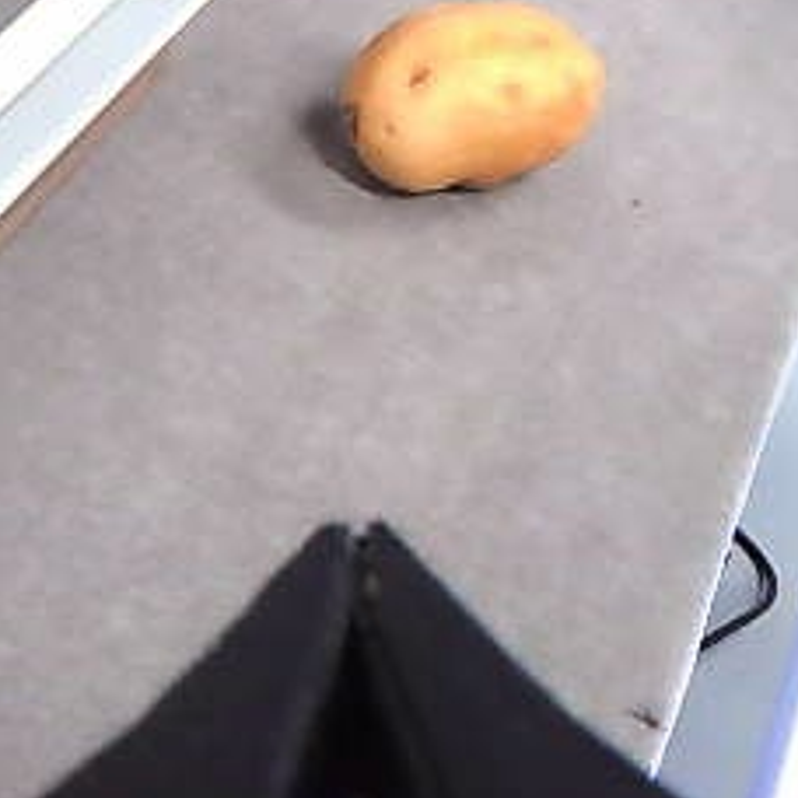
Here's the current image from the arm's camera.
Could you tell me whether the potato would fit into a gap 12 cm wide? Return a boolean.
True
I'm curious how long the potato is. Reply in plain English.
Best guess, 9.0 cm.
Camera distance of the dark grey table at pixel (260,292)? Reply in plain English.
Roughly 50.6 cm from the viewpoint.
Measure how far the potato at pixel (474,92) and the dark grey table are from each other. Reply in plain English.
It's about 9.6 cm.
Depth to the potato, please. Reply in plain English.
It's 52.0 cm away.
